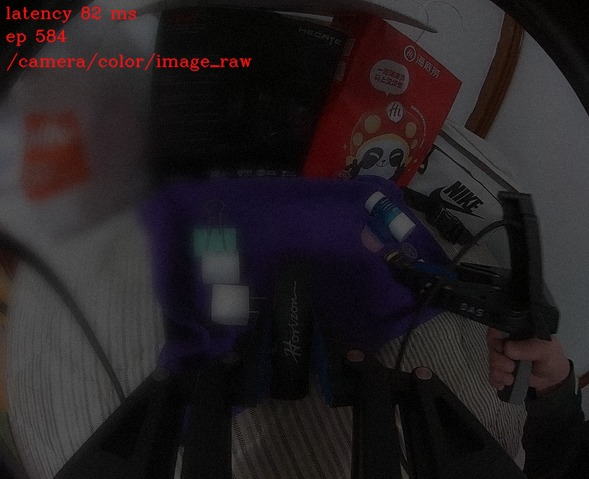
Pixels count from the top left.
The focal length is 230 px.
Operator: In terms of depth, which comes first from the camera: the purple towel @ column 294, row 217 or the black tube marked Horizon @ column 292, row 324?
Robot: black tube marked Horizon
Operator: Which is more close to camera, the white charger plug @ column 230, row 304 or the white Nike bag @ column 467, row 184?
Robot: white charger plug
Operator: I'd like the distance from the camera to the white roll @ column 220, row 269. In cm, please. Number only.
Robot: 17.5
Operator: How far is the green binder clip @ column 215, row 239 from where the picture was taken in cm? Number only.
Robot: 20.4
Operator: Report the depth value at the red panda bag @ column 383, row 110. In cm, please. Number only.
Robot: 24.8
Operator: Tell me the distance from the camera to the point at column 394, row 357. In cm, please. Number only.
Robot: 19.0
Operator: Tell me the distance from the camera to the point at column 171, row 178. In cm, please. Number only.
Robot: 24.9
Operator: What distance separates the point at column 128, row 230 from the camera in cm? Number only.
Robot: 20.8
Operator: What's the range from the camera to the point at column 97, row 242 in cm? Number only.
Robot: 18.7
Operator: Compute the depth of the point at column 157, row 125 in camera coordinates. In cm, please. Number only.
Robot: 18.8
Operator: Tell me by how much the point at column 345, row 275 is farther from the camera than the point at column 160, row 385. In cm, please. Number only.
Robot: 17.6
